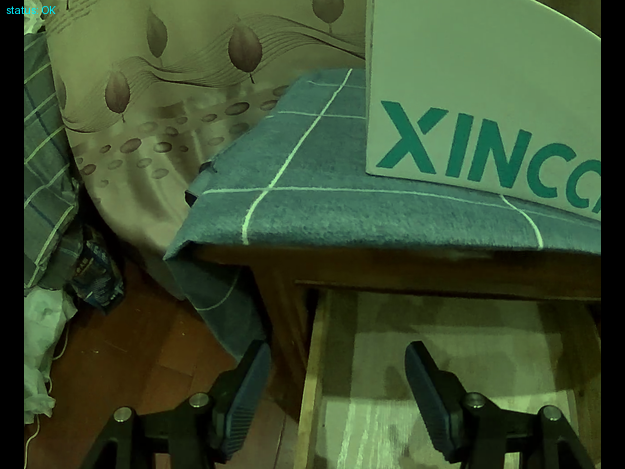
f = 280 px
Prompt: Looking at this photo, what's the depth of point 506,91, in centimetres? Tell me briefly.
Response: Looks like 9.4 cm.

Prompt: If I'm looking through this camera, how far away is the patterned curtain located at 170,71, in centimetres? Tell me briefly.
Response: About 36.2 cm from the camera.

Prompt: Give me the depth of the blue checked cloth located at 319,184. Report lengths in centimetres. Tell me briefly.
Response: Depth: 13.8 cm.

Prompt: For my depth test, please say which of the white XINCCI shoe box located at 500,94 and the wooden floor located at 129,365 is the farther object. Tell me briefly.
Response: The wooden floor lies farther out.

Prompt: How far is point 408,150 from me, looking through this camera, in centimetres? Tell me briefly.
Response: 13.2 cm or so.

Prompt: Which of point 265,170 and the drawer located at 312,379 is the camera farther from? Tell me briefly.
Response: The drawer located at 312,379 is the farther one.

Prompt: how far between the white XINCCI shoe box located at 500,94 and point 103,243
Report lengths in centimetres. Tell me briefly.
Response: Approximately 92.7 cm.

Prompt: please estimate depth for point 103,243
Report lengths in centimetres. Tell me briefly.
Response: It's about 67.3 cm away.

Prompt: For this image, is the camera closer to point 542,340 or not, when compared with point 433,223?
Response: No

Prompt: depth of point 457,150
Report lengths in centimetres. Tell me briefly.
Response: That's 12.4 cm.

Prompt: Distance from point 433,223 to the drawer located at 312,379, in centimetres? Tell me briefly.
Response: It's about 17.7 cm.

